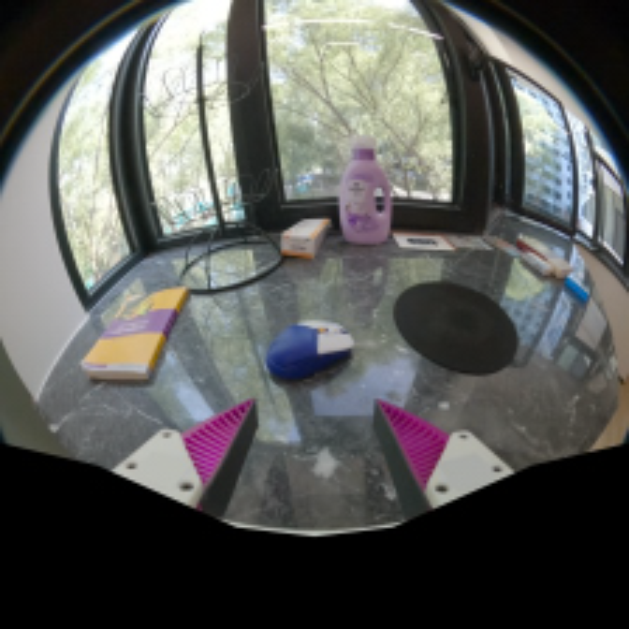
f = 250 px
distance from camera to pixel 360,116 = 511 mm
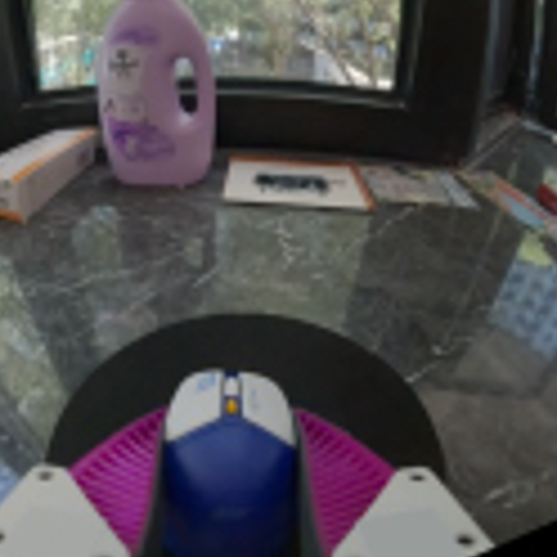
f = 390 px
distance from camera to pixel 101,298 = 271 mm
